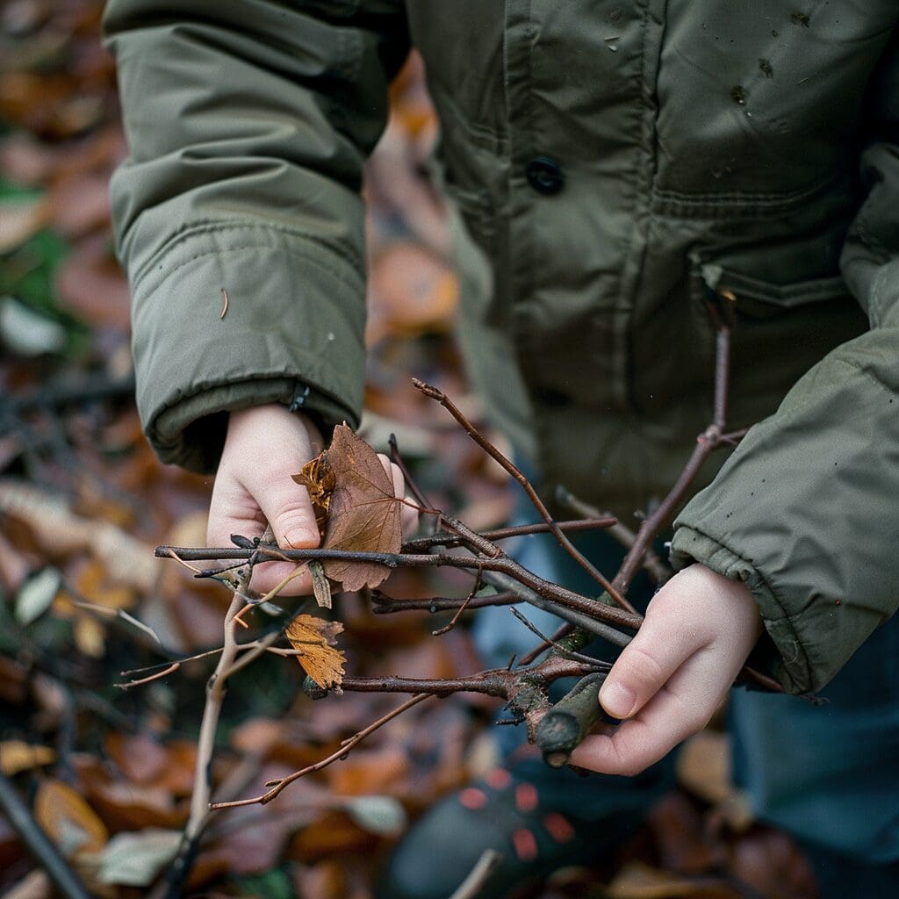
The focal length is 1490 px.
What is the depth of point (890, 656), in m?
0.794
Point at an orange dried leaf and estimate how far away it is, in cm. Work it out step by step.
Pixel: (360, 511)
Endpoints: (348, 427), (365, 585)
Span in pixels = √((365 − 348)² + (585 − 427)²) = 159 px
Physical span ≈ 5.8 cm
Distance = focal length × physical span ÷ span in pixels = 1490 × 5.8 ÷ 159 = 54.4 cm
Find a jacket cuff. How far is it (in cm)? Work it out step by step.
Pixel: (244, 334)
Endpoints: (138, 390), (359, 275)
Span in pixels = √((359 − 138)² + (390 − 275)²) = 249 px
Physical span ≈ 10.8 cm
Distance = focal length × physical span ÷ span in pixels = 1490 × 10.8 ÷ 249 = 64.6 cm
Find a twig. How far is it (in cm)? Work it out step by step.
Pixel: (436, 559)
Endpoints: (155, 549), (641, 616)
Span in pixels = √((641 − 155)² + (616 − 549)²) = 491 px
Physical span ≈ 18.0 cm
Distance = focal length × physical span ÷ span in pixels = 1490 × 18.0 ÷ 491 = 54.6 cm
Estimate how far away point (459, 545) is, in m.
0.565
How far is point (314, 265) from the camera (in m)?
0.674
